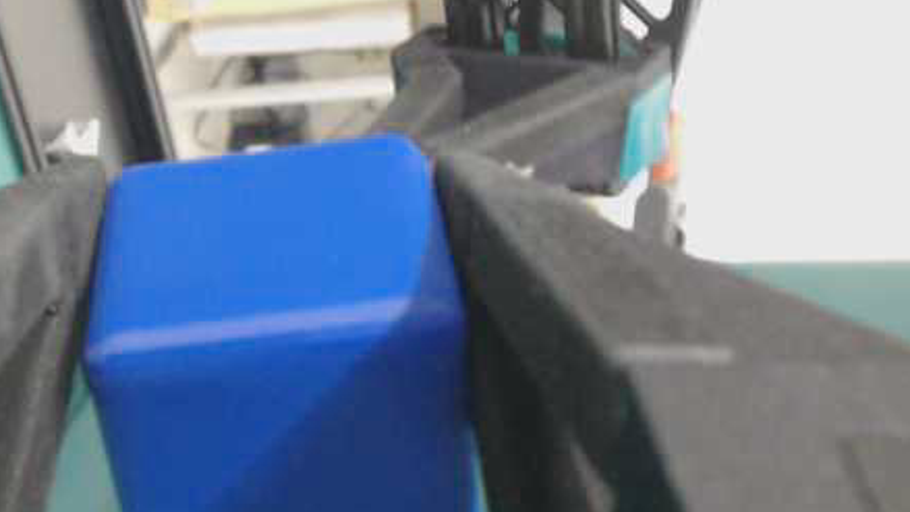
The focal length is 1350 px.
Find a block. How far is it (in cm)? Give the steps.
Location: (278, 363)
Edge pixels: (91, 391), (463, 346)
Apparent span = √((463 - 91)² + (391 - 346)²) = 375 px
Actual span ≈ 3.7 cm
Distance from the camera = focal length · actual span / apparent span = 1350 · 3.7 / 375 = 13.3 cm
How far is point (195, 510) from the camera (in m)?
0.140
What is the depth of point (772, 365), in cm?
8.8
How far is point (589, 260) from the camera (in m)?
0.113
